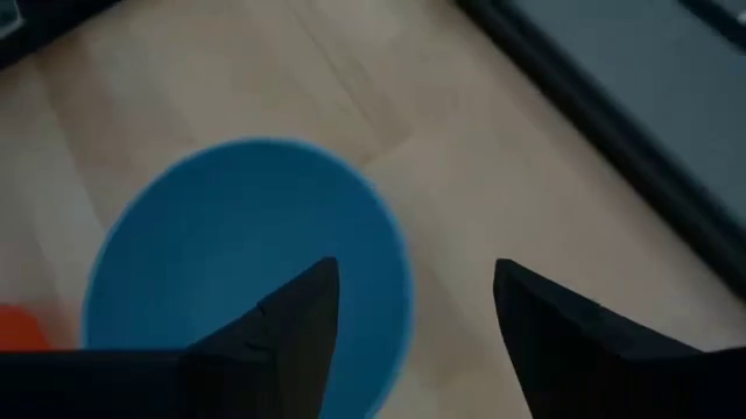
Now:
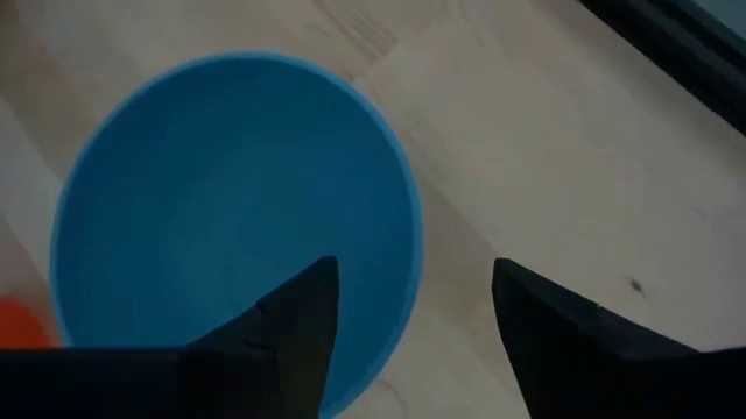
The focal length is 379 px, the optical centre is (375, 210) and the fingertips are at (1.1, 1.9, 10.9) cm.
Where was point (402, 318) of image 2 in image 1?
[396, 364]
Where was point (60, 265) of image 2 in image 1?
[94, 290]
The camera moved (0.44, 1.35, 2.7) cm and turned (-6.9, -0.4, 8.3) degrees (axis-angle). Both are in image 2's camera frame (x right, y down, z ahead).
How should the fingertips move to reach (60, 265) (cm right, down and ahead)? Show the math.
Same point in image 1: (94, 290)
Lens distortion: small
Without the rotation = (94, 290) rotated by (6.9, 0.4, -8.3) degrees = (115, 281)
Disparity in x = 115 - 60 = 55 px
Pixels from centre = 115 - 375 = -260 px
Depth = (focal length × move right - pixels from centre × move ahead) / disparity = (379 × 0.44 - (-260) × 2.7) / 55 = (166.76 - (-702)) / 55 = 868.76 / 55 = 15.8 cm
Right of the camera ≈ -13.4 cm
Down from the camera ≈ 2.3 cm
Offset = (right, down, depth) - fingertips = (-13.4, 2.3, 15.8) - (1.1, 1.9, 10.9) = (-14.5, 0.4, 4.9) cm
Would closing now pinch that exact spot? no
